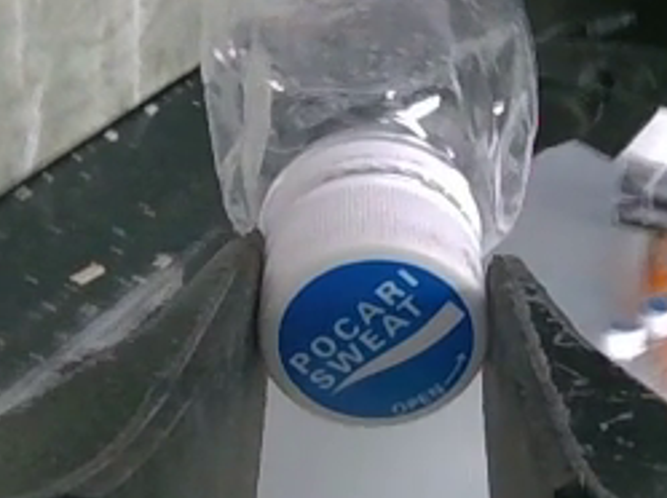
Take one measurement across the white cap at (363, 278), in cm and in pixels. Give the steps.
Actual size ~ 2.7 cm
Opposite edges: (263, 278), (483, 278)
Size in the image = 483 - 263 = 220 px
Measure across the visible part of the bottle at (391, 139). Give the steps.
Actual size ~ 6.1 cm
Opposite edges: (219, 168), (533, 116)
Size in the image = sqrt((533 - 219)**2 + (168 - 116)**2) = 318 px
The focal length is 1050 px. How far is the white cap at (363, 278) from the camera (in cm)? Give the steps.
Distance = focal length * actual size / size in the image = 1050 * 2.7 / 220 = 12.9 cm
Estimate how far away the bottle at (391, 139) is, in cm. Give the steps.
Distance = focal length * actual size / size in the image = 1050 * 6.1 / 318 = 20.1 cm
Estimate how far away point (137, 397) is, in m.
0.09
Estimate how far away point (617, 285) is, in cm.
83.8
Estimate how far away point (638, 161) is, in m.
0.82
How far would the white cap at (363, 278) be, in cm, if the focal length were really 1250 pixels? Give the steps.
Distance = focal length * actual size / size in the image = 1250 * 2.7 / 220 = 15.3 cm
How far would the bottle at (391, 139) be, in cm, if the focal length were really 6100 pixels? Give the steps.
Distance = focal length * actual size / size in the image = 6100 * 6.1 / 318 = 117.0 cm
